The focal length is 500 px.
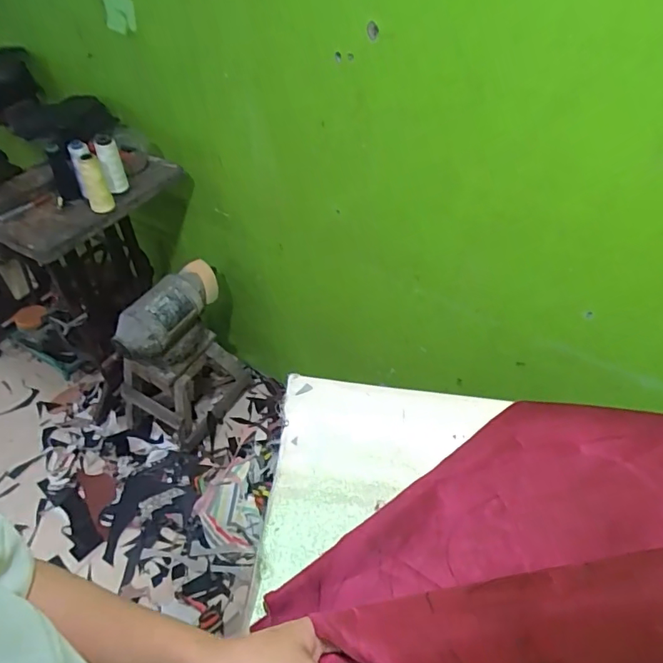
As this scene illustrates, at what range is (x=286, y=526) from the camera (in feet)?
1.92

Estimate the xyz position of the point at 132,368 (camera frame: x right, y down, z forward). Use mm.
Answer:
(-529, 99, 1326)

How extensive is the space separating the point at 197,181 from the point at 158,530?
89.1 cm

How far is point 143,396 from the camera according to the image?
1365 millimetres

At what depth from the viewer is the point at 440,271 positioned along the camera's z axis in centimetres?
102.5

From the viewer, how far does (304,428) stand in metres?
0.67

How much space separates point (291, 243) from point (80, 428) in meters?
0.86

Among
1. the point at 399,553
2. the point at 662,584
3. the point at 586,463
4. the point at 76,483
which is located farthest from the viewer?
the point at 76,483

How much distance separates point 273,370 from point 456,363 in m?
0.66

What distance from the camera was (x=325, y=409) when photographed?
0.69m

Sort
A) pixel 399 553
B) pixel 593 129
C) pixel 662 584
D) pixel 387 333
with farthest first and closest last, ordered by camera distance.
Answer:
1. pixel 387 333
2. pixel 593 129
3. pixel 399 553
4. pixel 662 584

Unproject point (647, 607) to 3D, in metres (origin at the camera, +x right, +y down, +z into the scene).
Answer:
(0.261, 0.229, 0.412)

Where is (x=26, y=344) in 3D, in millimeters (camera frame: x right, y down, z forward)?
(-944, 40, 1539)

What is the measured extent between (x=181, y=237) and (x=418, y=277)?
68.9cm

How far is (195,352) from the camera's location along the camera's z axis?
1271mm

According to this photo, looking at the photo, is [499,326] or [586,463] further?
[499,326]

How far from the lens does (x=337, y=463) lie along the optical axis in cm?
64.1

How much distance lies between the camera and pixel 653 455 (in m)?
0.63

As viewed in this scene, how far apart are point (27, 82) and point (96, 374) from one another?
2.708 ft

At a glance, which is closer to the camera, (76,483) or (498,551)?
(498,551)

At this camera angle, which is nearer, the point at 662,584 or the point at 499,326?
the point at 662,584

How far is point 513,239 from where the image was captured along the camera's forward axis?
91.3cm

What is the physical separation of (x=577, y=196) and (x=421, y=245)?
304 millimetres
